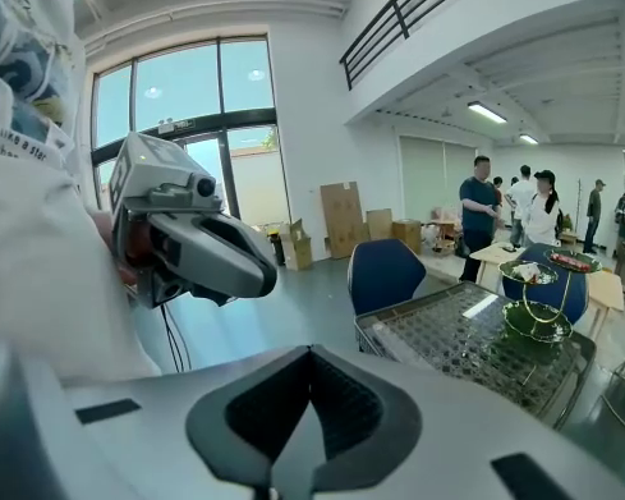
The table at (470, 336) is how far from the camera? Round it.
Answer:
Close to 19 inches.
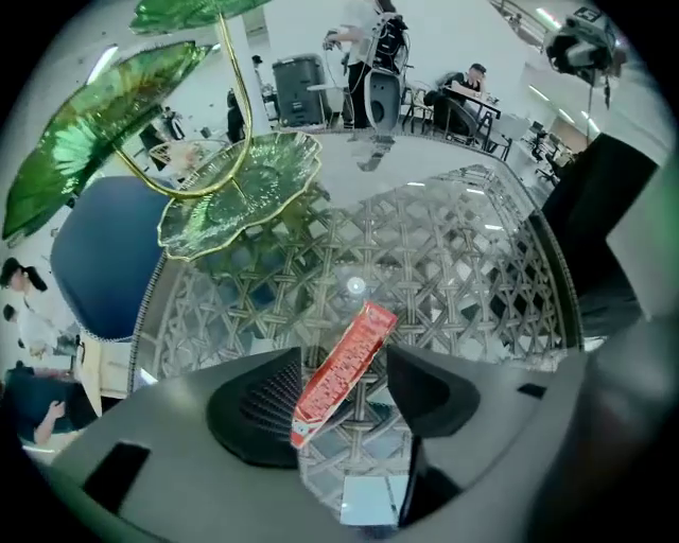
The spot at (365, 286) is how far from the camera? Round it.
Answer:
Close to 6 inches.
